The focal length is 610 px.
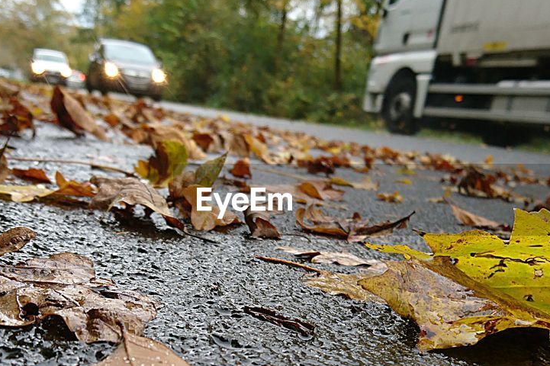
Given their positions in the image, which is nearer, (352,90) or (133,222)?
(133,222)

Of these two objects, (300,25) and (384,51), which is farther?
(300,25)

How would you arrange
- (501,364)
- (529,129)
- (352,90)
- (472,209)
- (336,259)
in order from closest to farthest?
1. (501,364)
2. (336,259)
3. (472,209)
4. (529,129)
5. (352,90)

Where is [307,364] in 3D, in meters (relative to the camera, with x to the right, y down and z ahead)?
(0.03, 0.19, 0.63)

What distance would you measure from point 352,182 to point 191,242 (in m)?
1.51

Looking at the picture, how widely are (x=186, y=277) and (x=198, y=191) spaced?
407 millimetres

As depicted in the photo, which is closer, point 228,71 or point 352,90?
point 352,90

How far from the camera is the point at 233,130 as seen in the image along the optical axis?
3928 mm

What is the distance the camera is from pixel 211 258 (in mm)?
1034

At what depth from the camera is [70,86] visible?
2084 cm

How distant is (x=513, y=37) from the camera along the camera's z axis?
8755 mm

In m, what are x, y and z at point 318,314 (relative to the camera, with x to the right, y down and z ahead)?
(0.06, 0.18, 0.81)

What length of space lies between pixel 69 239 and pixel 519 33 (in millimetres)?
8850

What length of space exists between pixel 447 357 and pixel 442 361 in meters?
0.02

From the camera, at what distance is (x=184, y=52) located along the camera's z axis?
26.5 metres

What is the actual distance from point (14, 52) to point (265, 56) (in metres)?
28.8

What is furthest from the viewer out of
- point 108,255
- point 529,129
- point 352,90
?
point 352,90

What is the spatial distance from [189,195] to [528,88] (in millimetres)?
8134

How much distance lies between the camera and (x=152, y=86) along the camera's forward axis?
56.6 feet

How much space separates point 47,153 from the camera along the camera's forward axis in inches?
90.8

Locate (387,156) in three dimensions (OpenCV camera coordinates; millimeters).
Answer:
(837, -194, 4441)

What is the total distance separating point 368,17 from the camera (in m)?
17.1

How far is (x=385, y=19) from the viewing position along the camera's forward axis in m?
11.4
